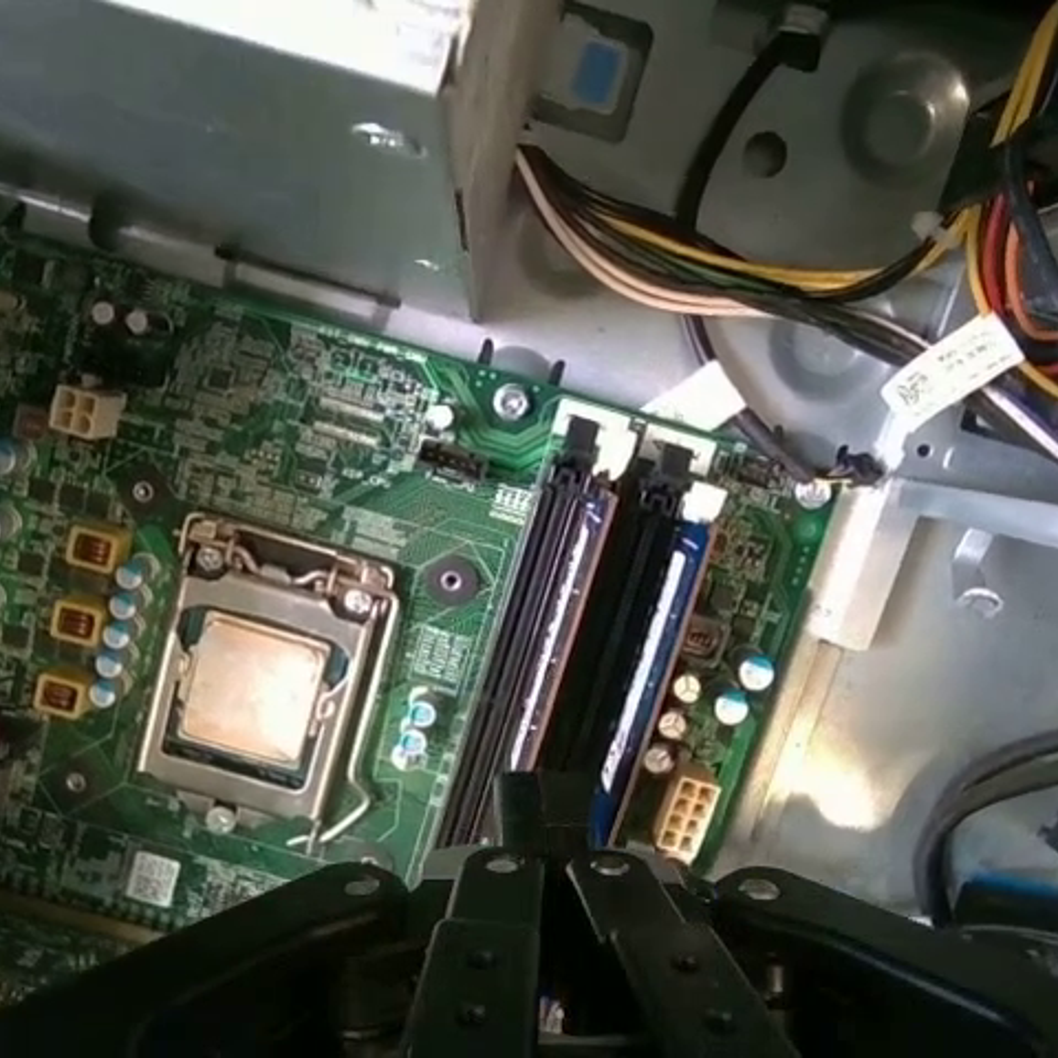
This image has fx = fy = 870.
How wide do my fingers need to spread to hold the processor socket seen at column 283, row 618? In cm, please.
5.1 cm
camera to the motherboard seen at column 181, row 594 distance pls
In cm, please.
20.3 cm
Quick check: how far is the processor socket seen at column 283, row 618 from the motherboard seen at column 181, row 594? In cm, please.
2.5 cm
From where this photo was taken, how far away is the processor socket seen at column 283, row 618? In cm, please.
20.2 cm
